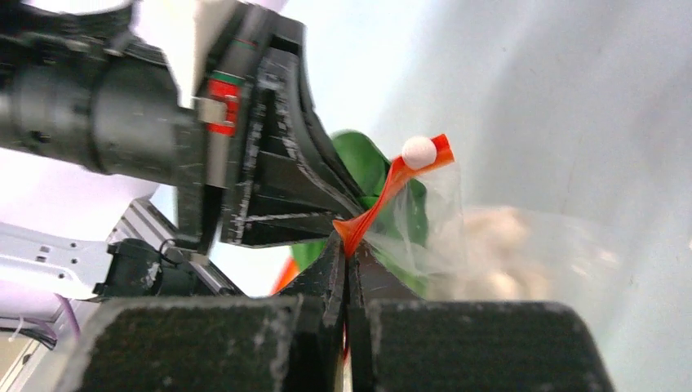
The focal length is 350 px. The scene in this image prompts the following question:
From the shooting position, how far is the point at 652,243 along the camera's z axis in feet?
0.976

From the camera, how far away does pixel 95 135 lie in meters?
0.128

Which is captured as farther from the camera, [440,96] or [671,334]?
[440,96]

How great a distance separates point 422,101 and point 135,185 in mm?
609

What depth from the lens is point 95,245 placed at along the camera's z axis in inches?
16.15

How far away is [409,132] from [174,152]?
0.379 m

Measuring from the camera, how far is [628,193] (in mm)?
321

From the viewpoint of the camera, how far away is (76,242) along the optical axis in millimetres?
395

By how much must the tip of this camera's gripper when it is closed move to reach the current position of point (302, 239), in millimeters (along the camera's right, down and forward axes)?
(-24, 5, 35)

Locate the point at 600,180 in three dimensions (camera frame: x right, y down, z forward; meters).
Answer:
(0.243, -0.016, 0.336)

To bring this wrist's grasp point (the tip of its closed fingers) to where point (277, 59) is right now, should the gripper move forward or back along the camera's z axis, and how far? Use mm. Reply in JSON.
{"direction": "back", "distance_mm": 28}

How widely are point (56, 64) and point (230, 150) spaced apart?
2.63 inches

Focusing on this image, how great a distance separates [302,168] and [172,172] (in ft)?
0.169

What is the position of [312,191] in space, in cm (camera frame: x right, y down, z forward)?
(-1.7, -0.3, 15.9)

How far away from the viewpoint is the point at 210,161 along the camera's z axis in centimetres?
12.9

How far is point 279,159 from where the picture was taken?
5.59 inches

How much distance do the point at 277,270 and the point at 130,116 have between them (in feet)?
1.246

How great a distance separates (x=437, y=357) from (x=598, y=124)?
1.379ft

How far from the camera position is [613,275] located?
0.990 feet

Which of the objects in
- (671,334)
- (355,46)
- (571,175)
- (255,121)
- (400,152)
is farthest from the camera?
(355,46)

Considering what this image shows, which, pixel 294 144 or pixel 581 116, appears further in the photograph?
pixel 581 116

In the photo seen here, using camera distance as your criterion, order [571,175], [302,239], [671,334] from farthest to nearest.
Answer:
[571,175]
[671,334]
[302,239]

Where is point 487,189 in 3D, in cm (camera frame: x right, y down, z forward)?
(15.3, -1.0, 38.6)

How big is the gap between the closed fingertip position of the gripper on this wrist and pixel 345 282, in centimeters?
5.5

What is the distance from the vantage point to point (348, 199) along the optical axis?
6.65 inches

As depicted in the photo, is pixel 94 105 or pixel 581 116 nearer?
pixel 94 105

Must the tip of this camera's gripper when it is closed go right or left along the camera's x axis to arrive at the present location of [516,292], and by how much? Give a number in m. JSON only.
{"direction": "right", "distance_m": 0.154}
